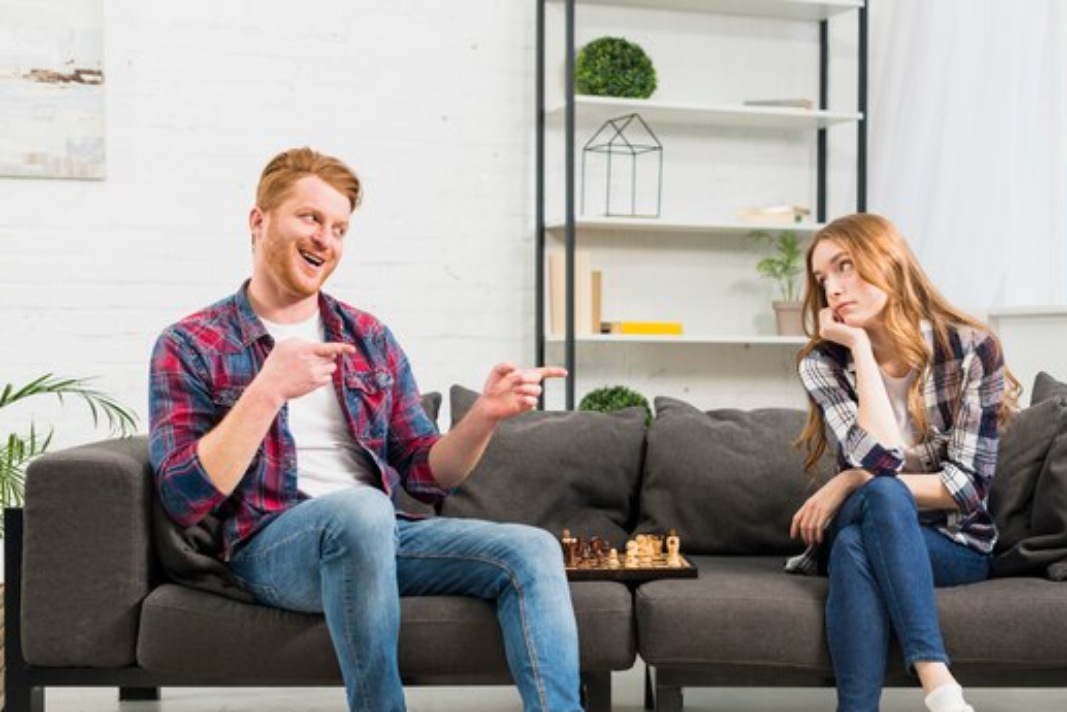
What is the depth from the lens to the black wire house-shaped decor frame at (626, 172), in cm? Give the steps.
Edge pixels: (623, 114), (623, 218)
Real size across the line of sight ≈ 32.9 cm
Apparent size = 218 - 114 = 104 px
Focal length ≈ 1680 px
Depth = focal length · real size / apparent size = 1680 · 32.9 / 104 = 531.5 cm
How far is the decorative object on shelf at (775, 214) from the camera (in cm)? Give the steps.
Edge pixels: (740, 215), (810, 215)
Real size across the line of sight ≈ 21.9 cm
Apparent size = 810 - 740 = 70 px
Depth = focal length · real size / apparent size = 1680 · 21.9 / 70 = 525.6 cm
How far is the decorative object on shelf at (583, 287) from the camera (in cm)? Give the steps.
Edge pixels: (580, 250), (578, 337)
Real size across the line of sight ≈ 26.0 cm
Apparent size = √((580 - 578)² + (337 - 250)²) = 87 px
Depth = focal length · real size / apparent size = 1680 · 26.0 / 87 = 502.1 cm
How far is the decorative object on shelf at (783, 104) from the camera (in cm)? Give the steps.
Edge pixels: (744, 101), (815, 105)
Real size across the line of sight ≈ 22.1 cm
Apparent size = √((815 - 744)² + (105 - 101)²) = 71 px
Depth = focal length · real size / apparent size = 1680 · 22.1 / 71 = 522.9 cm
